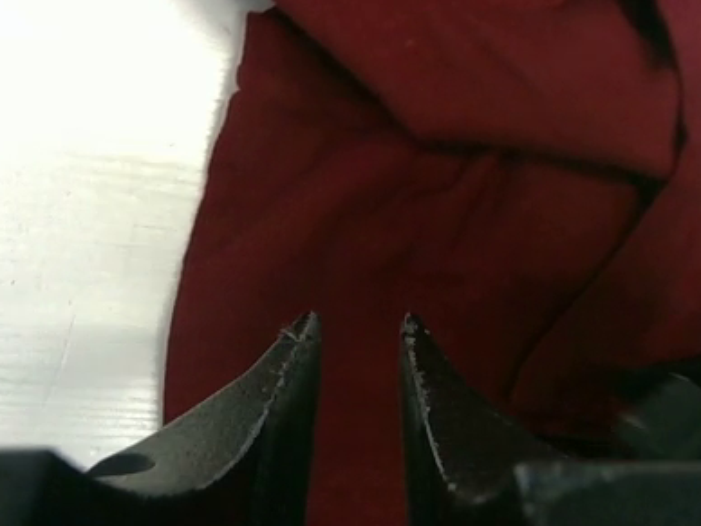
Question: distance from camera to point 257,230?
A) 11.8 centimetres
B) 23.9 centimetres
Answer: B

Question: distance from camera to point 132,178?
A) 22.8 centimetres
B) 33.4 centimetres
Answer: A

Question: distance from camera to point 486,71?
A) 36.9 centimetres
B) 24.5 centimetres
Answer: B

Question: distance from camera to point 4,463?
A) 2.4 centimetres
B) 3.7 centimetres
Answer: B

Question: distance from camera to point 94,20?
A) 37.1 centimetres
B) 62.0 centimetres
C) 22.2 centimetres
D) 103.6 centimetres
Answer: C

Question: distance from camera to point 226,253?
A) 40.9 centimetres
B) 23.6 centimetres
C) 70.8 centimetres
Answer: B

